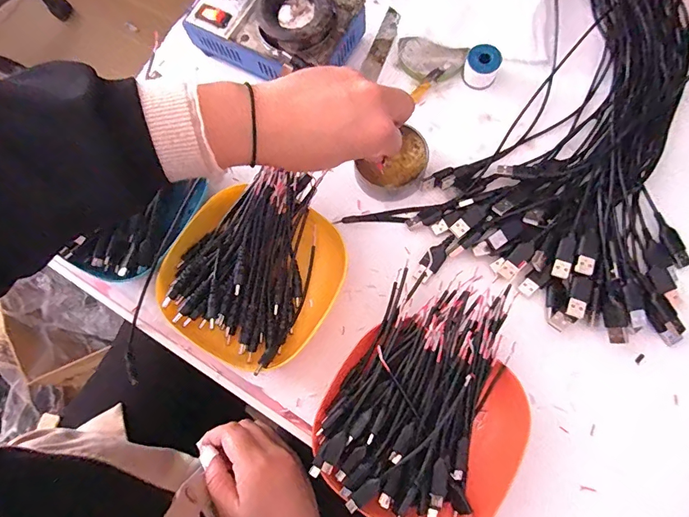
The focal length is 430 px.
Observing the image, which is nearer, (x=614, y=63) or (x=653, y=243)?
(x=653, y=243)

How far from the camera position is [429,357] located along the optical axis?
30.7 cm

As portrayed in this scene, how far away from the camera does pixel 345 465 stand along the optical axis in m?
0.30

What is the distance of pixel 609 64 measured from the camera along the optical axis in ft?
1.30

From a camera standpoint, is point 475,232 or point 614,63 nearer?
point 475,232

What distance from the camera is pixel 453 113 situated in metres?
0.41

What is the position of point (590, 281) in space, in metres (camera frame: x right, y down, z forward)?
(0.189, 0.017, 0.336)

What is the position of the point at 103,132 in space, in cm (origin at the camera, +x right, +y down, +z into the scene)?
(-13.8, -7.3, 24.5)

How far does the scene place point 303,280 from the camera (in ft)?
1.19

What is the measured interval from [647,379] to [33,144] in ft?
1.44

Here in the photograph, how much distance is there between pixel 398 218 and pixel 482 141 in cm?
10.9

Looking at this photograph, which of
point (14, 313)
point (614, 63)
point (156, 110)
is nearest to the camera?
point (156, 110)

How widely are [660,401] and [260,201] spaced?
0.34 meters

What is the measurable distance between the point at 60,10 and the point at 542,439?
55.49 inches

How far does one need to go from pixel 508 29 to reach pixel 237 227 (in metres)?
0.31

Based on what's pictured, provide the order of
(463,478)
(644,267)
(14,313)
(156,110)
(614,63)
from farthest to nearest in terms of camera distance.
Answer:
(14,313) > (614,63) > (644,267) > (463,478) > (156,110)

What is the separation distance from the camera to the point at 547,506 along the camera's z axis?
1.047 feet

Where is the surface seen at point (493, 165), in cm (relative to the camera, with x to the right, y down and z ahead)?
(12.9, -8.0, 37.6)

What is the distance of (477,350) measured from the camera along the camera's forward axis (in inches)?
12.10

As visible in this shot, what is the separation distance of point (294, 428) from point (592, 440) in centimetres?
22.6

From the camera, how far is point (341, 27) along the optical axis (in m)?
0.39

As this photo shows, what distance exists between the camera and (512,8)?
0.41 meters
